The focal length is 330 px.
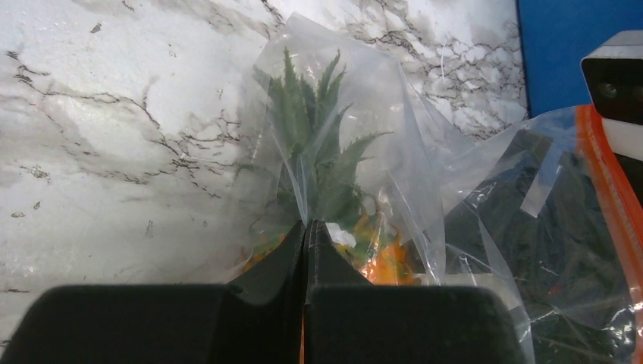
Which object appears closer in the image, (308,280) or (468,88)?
(308,280)

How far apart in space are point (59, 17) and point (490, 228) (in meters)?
0.260

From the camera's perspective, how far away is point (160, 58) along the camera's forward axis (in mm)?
175

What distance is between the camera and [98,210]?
16.5cm

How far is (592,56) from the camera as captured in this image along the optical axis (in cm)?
16.7

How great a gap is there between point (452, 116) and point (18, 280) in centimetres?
33.0

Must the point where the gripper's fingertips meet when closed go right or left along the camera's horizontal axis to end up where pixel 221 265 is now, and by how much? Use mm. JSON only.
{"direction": "left", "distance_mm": 56}

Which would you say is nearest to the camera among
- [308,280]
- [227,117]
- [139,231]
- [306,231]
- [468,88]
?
[308,280]

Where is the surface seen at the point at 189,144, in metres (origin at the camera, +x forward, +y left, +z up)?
(0.187, 0.077, 0.024)

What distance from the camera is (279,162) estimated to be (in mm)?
213

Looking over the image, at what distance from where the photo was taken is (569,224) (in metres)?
0.180

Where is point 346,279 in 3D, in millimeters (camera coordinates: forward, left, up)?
(82, -5, -23)

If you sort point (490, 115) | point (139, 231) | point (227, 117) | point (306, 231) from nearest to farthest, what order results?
1. point (306, 231)
2. point (139, 231)
3. point (227, 117)
4. point (490, 115)

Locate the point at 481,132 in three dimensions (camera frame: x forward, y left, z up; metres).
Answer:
(0.343, -0.164, 0.056)

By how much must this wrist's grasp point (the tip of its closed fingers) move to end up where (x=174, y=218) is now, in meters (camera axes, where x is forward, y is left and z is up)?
(0.036, 0.078, 0.000)

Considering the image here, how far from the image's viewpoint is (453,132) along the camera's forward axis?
315 mm

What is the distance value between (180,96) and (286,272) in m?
0.139

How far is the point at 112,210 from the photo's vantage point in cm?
16.9

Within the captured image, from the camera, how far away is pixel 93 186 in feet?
0.536

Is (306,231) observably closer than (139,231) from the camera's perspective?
Yes

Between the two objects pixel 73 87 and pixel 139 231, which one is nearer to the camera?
pixel 73 87

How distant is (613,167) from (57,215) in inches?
10.98

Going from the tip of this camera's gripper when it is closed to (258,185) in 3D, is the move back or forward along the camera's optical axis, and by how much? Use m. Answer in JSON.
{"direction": "forward", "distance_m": 0.062}

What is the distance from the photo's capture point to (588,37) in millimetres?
313

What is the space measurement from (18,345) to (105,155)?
0.161 m

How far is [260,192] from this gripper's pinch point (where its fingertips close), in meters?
0.073
